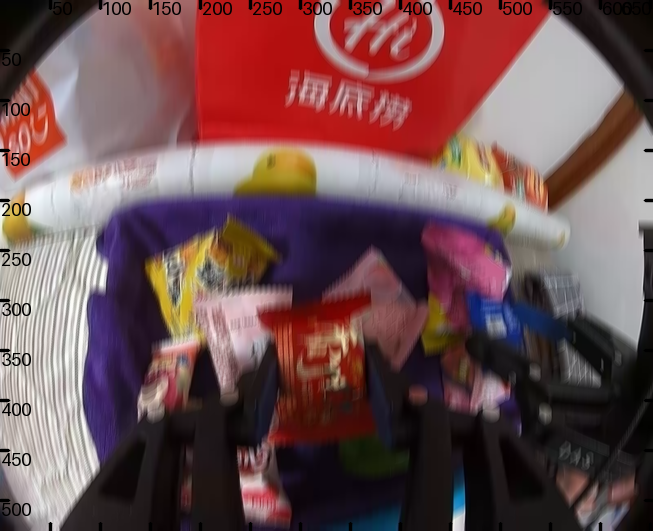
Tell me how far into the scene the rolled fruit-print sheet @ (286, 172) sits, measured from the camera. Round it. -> 6 inches
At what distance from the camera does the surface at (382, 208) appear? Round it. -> 7 inches
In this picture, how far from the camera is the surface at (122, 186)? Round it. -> 4 inches
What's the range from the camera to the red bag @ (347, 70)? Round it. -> 5 inches
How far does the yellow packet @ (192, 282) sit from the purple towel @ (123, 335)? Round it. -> 2 inches
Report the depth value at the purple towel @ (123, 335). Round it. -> 4 inches
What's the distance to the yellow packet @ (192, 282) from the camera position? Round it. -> 5 inches
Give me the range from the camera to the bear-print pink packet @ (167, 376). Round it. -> 4 inches
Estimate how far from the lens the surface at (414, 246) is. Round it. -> 8 inches
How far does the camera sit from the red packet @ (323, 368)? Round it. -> 4 inches
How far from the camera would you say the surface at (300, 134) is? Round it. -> 7 inches
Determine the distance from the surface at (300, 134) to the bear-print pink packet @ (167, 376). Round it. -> 8 inches
